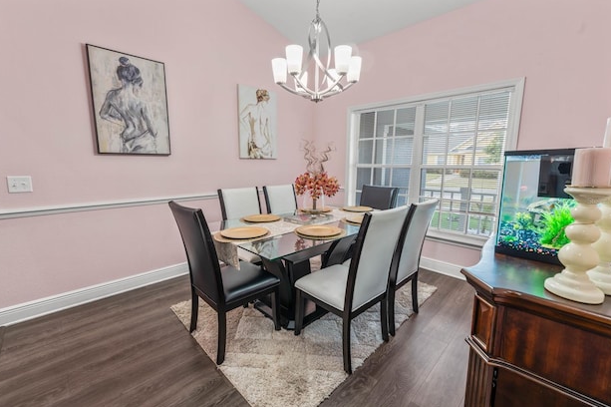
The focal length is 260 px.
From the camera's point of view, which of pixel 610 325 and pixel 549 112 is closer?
pixel 610 325

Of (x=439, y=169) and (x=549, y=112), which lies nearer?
(x=549, y=112)

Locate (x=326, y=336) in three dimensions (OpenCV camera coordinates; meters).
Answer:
(0.15, 0.95, 1.89)

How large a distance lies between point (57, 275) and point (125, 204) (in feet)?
2.45

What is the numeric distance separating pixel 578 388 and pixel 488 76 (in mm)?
2703

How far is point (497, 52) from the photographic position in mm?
2450

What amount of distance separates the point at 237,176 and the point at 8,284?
7.05 feet

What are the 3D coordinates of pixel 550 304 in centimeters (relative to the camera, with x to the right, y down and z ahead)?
(68, 28, 73)

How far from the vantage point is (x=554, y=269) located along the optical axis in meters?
0.98

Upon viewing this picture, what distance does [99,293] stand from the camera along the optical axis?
2365 mm

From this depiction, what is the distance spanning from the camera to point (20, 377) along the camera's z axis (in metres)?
1.53

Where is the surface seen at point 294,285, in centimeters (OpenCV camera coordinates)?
(-8, 58, 187)

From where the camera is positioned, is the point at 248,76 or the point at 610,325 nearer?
the point at 610,325

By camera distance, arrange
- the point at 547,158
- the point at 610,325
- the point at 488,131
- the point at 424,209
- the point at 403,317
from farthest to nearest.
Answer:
the point at 488,131 → the point at 403,317 → the point at 424,209 → the point at 547,158 → the point at 610,325

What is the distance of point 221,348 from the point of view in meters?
1.61

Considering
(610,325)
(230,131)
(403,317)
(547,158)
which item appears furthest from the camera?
(230,131)

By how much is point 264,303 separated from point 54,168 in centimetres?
201

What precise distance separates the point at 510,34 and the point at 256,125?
274 centimetres

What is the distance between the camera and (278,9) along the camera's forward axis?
3.05 meters

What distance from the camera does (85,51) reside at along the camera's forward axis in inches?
82.6

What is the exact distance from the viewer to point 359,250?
4.67 ft

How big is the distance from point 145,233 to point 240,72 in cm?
214

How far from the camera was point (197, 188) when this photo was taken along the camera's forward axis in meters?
2.95
